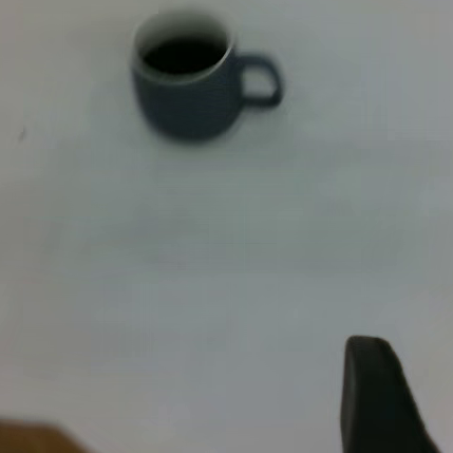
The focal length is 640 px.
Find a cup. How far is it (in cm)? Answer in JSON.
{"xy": [191, 81], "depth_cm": 48.8}
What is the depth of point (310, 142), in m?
0.572
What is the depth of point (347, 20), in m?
0.644
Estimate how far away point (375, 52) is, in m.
0.622
